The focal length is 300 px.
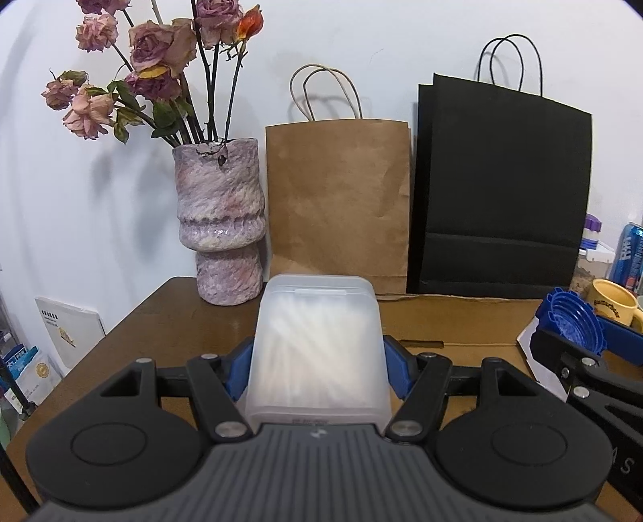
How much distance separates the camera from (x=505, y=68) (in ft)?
1.109

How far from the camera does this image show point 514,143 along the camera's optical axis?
29.7 centimetres

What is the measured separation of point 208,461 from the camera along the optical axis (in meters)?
0.047

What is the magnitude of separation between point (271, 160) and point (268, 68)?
0.162 meters

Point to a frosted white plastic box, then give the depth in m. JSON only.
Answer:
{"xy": [318, 345], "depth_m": 0.122}

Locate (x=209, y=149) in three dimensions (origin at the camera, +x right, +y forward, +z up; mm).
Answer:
(-138, 337, 148)

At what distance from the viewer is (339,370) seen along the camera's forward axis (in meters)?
0.112

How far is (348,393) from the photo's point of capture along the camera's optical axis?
0.340ft

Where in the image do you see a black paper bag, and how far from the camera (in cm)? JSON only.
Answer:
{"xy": [498, 193], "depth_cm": 32.5}

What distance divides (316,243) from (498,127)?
0.988 ft

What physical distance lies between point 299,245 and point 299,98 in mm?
235

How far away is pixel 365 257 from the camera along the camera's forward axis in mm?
421

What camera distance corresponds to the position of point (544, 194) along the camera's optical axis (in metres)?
0.309

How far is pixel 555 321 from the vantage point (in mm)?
124

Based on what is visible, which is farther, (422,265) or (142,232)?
(142,232)

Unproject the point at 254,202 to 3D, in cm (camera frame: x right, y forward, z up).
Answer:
(-9.2, 41.0, 9.3)

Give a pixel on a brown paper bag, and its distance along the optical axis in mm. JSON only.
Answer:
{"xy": [338, 201], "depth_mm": 409}

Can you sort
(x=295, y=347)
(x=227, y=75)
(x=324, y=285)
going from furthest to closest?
(x=227, y=75) → (x=324, y=285) → (x=295, y=347)

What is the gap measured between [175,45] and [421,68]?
0.348m

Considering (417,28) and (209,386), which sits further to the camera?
(417,28)

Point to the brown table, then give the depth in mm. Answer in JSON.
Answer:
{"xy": [169, 321], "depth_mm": 406}
